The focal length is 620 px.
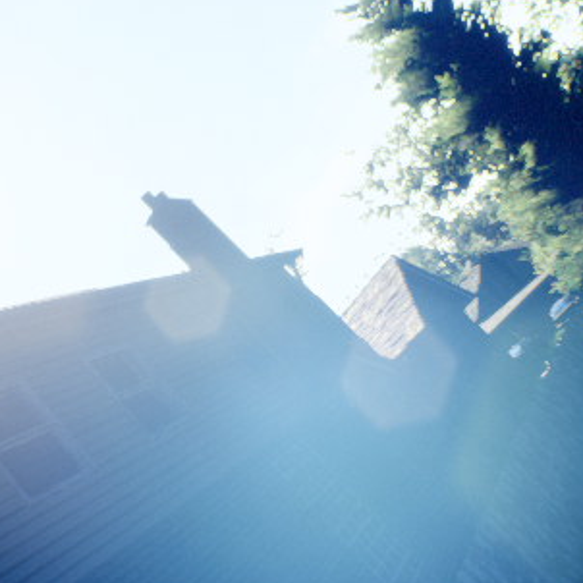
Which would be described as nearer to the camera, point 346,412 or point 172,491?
point 172,491

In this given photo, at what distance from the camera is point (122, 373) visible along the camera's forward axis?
31.1 feet

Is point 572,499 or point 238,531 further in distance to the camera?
point 238,531

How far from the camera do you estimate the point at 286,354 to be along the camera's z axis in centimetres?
1171

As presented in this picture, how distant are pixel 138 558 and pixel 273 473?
2.82 meters

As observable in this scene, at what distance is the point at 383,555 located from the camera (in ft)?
30.1

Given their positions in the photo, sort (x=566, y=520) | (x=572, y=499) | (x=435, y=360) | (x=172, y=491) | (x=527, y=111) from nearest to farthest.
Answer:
(x=566, y=520), (x=572, y=499), (x=172, y=491), (x=435, y=360), (x=527, y=111)

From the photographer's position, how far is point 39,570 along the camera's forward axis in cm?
602

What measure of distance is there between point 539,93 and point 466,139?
116 inches

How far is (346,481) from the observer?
10.0 m

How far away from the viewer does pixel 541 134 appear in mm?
20317

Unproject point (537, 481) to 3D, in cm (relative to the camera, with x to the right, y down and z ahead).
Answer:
(282, 220, 702)

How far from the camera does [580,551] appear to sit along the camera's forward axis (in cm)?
631

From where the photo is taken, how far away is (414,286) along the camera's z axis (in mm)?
19704

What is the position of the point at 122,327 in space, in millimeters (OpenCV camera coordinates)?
(-2699, 589, 9759)

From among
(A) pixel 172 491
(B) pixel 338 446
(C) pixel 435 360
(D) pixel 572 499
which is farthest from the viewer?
(C) pixel 435 360

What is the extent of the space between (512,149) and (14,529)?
18.3m

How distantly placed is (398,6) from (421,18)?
58.0 inches

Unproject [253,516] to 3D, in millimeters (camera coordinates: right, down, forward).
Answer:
(-522, 3094, 8268)

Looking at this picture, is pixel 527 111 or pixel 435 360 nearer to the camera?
pixel 435 360

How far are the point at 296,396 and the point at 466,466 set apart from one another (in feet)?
11.5

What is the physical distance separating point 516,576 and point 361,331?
13127 millimetres

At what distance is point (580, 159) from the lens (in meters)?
19.4
